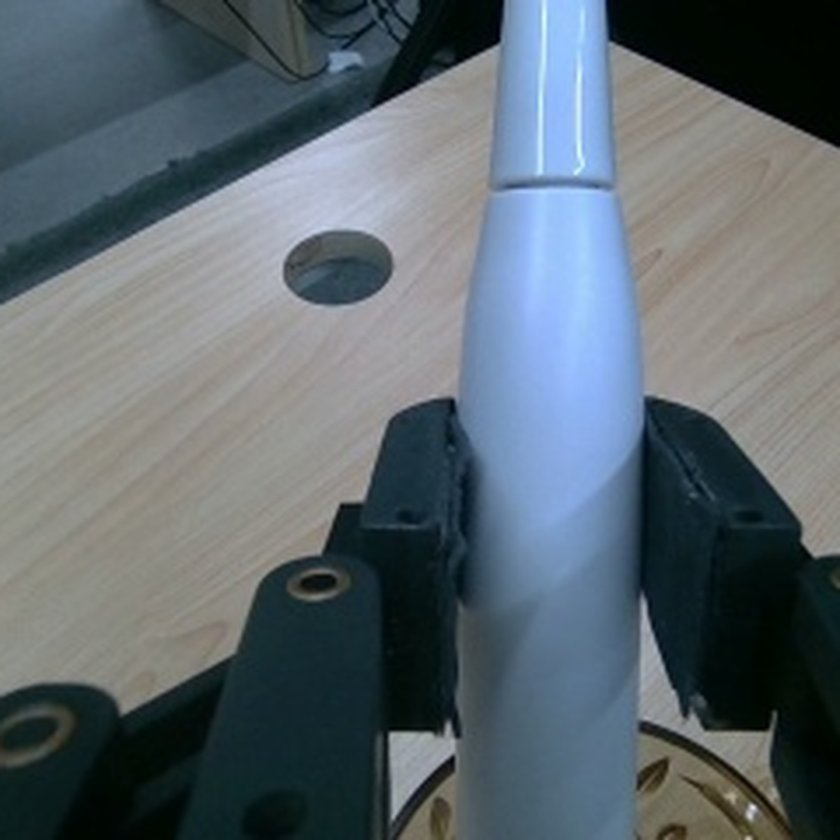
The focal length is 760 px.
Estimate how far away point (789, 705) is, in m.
0.075
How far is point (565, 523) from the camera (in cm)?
9.1
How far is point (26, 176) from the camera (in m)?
1.286
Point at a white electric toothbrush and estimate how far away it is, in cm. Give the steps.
Pixel: (554, 365)
Edge pixels: (463, 420), (642, 420)
Size in pixels = 642 - 463 = 179 px
Actual size ≈ 2.2 cm
Distance = focal length × actual size / size in pixels = 760 × 2.2 / 179 = 9.3 cm
